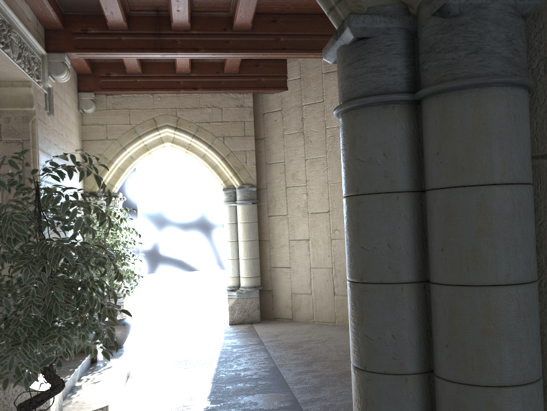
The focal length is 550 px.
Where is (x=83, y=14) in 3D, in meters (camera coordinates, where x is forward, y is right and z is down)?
(5.27, -1.79, -1.80)

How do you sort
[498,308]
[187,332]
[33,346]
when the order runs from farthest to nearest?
[187,332]
[33,346]
[498,308]

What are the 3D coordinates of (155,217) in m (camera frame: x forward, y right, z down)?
(8.70, -1.86, 0.19)

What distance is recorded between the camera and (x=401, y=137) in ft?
4.62

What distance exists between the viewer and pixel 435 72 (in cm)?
134

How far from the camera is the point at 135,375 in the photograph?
15.4 feet

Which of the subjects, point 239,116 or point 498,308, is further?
point 239,116

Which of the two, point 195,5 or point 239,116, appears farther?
point 239,116

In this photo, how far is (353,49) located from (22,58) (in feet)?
12.2

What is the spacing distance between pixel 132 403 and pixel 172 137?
3942 millimetres

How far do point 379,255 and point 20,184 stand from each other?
1.87 meters

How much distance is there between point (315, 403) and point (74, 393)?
168 cm

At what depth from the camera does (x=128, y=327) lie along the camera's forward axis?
5844 millimetres

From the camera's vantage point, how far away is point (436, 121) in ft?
4.38

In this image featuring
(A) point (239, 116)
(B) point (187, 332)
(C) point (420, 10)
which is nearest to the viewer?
(C) point (420, 10)

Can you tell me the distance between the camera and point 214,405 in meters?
3.77

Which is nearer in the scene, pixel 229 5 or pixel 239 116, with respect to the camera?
pixel 229 5

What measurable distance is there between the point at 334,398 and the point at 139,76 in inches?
184

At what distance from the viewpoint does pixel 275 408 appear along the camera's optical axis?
3654 millimetres

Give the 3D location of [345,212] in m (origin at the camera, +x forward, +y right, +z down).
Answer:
(1.52, 0.20, 0.02)

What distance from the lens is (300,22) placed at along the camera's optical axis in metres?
5.58

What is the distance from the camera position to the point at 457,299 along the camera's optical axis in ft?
4.24

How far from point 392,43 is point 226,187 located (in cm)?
584
